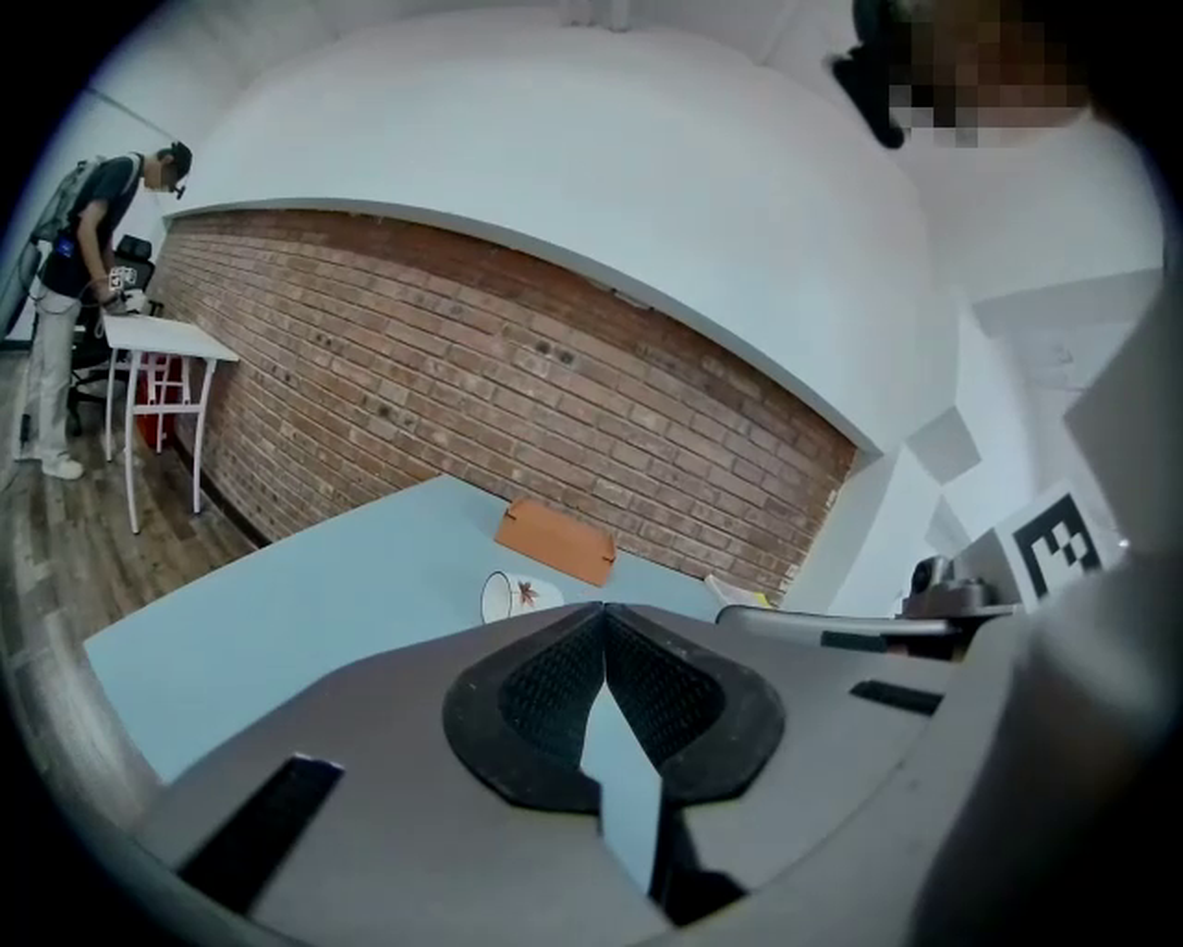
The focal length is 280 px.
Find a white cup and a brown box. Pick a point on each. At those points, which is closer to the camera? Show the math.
White cup: at (511, 592), depth ≈ 31.1 cm
Brown box: at (536, 531), depth ≈ 53.1 cm
Depths: 31.1 < 53.1
Closer: white cup
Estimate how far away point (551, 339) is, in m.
0.718
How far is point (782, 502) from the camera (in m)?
0.825
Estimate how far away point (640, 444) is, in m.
0.772
